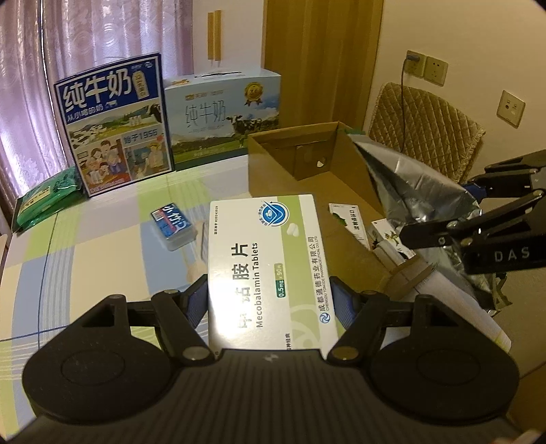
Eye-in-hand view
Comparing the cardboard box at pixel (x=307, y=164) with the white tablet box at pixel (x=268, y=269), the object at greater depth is the cardboard box.
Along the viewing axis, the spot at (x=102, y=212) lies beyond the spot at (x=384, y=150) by thirty centimetres.
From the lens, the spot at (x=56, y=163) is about one hundred five centimetres away.
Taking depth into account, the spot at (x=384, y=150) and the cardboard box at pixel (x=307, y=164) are thirty-nine centimetres apart.
